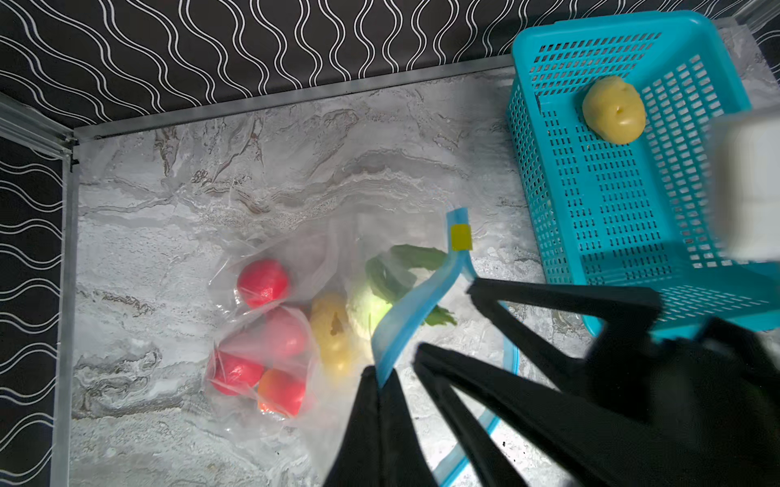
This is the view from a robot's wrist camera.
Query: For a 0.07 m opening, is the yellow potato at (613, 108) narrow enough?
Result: no
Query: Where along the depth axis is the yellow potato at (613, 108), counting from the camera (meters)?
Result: ~0.377 m
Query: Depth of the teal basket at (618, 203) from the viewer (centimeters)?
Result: ~39.9 cm
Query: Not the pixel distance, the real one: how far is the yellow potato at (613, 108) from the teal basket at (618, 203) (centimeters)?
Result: ~12.6 cm
